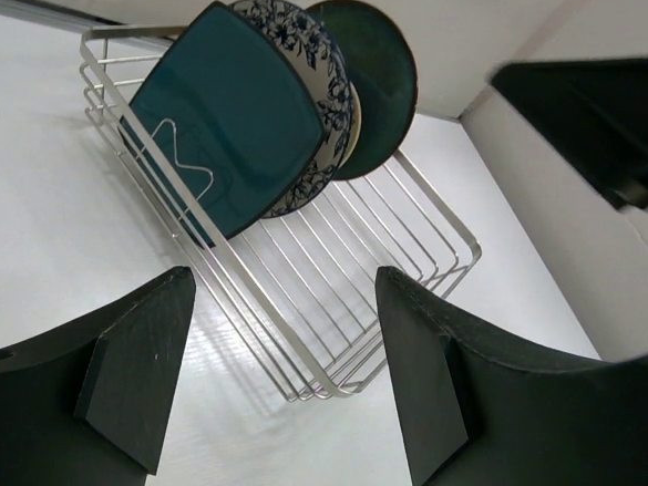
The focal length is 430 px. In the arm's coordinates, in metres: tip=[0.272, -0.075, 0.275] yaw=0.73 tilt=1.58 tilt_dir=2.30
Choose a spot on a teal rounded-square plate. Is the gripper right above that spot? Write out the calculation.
Teal rounded-square plate: at (238, 104)
Spot straight below the gripper: (128, 441)
Offset right in the image ≈ 0.008 m
Offset up in the image ≈ 0.248 m
Image right, in the arm's axes = (cos(yaw), sin(yaw)) = (cos(0.73), sin(0.73)) = (0.745, 0.667)
Image up, in the arm's axes = (-sin(yaw), cos(yaw)) = (-0.667, 0.745)
Move = offset right × image right + offset up × image up = 0.008 × (0.745, 0.667) + 0.248 × (-0.667, 0.745) = (-0.159, 0.190) m
Target = tip + move = (0.272, -0.075) + (-0.159, 0.190) = (0.113, 0.115) m
Length of the move = √((-0.159)² + 0.190²) = 0.248 m
Lined up (within 0.02 m)? 0.248 ≥ 0.02, so no
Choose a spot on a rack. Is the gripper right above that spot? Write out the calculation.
Rack: at (290, 281)
Spot straight below the gripper: (128, 441)
Offset right in the image ≈ 0.137 m
Offset up in the image ≈ 0.182 m
Image right, in the arm's axes = (cos(yaw), sin(yaw)) = (cos(0.73), sin(0.73)) = (0.745, 0.667)
Image up, in the arm's axes = (-sin(yaw), cos(yaw)) = (-0.667, 0.745)
Move = offset right × image right + offset up × image up = 0.137 × (0.745, 0.667) + 0.182 × (-0.667, 0.745) = (-0.019, 0.227) m
Target = tip + move = (0.272, -0.075) + (-0.019, 0.227) = (0.253, 0.152) m
Length of the move = √((-0.019)² + 0.227²) = 0.228 m
Lined up (within 0.02 m)? 0.228 ≥ 0.02, so no
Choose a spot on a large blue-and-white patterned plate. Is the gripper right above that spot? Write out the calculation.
Large blue-and-white patterned plate: at (295, 32)
Spot straight below the gripper: (128, 441)
Offset right in the image ≈ 0.037 m
Offset up in the image ≈ 0.312 m
Image right, in the arm's axes = (cos(yaw), sin(yaw)) = (cos(0.73), sin(0.73)) = (0.745, 0.667)
Image up, in the arm's axes = (-sin(yaw), cos(yaw)) = (-0.667, 0.745)
Move = offset right × image right + offset up × image up = 0.037 × (0.745, 0.667) + 0.312 × (-0.667, 0.745) = (-0.181, 0.257) m
Target = tip + move = (0.272, -0.075) + (-0.181, 0.257) = (0.091, 0.182) m
Length of the move = √((-0.181)² + 0.257²) = 0.314 m
Lined up (within 0.02 m)? 0.314 ≥ 0.02, so no
